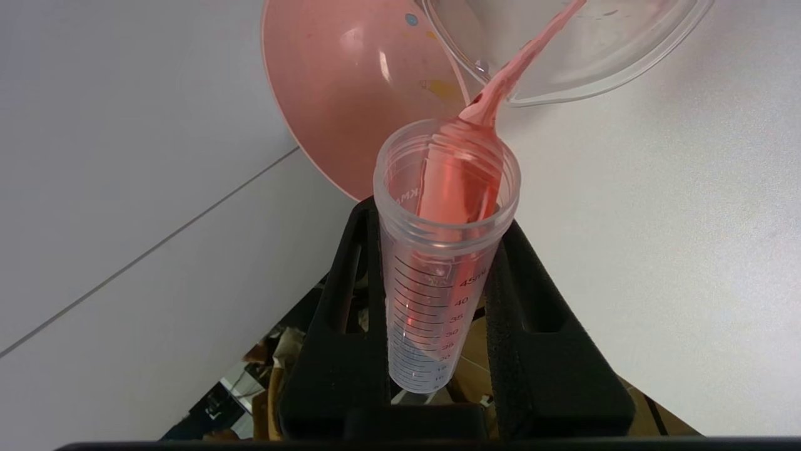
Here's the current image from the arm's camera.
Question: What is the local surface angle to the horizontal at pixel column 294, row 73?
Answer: ~71°

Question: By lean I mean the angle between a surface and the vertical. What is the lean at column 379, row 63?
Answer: ~58°

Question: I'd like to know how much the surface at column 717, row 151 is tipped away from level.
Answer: ~0°

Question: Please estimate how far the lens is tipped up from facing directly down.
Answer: ~58°

